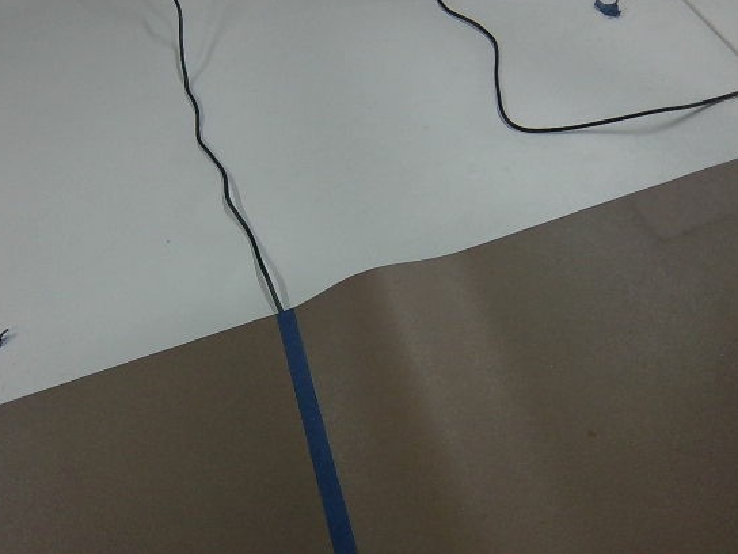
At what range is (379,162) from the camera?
1.754ft

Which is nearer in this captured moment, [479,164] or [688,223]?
[688,223]

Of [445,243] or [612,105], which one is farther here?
[612,105]

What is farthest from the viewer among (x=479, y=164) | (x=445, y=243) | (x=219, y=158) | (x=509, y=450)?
(x=219, y=158)

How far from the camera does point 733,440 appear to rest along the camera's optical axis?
0.271 m

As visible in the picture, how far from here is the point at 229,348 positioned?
337 mm

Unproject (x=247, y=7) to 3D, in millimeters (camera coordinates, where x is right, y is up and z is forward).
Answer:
(-129, 287, 682)

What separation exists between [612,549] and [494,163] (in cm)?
32.9

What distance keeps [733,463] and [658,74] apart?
38.2 centimetres

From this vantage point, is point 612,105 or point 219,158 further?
point 219,158

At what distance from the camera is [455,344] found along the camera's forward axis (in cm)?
31.7

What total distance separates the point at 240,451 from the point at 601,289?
0.197 m

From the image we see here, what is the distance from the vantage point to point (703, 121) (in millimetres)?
503

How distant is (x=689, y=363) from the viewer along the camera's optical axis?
293 millimetres

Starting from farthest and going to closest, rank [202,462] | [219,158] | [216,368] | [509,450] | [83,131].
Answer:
[83,131], [219,158], [216,368], [202,462], [509,450]

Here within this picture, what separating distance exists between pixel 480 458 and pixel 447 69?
1.326ft

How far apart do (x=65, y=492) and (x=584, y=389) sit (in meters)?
0.256

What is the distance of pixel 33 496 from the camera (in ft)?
1.019

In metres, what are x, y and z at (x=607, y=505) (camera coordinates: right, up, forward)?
(0.102, -0.098, 0.266)

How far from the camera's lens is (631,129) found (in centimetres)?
51.0

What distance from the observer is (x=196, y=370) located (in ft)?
1.092

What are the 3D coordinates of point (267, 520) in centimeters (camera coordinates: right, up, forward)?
(-4.6, -11.1, 28.5)

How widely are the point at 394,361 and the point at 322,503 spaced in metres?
0.076
